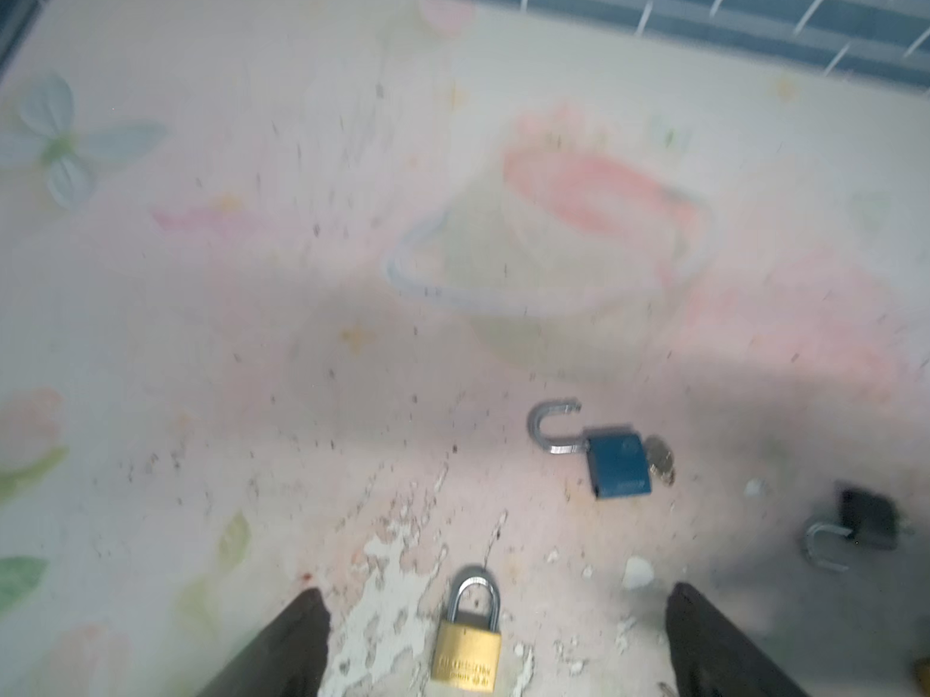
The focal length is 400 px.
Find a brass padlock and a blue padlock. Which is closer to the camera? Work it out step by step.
Brass padlock: pixel (467, 653), depth ~ 22.0 cm
Blue padlock: pixel (614, 447), depth ~ 25.8 cm
Depths: 22.0 < 25.8
Answer: brass padlock
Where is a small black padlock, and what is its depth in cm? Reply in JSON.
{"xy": [868, 511], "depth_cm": 26.8}
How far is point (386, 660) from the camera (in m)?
0.223
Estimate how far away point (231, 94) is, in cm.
32.2
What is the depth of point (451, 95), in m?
0.347
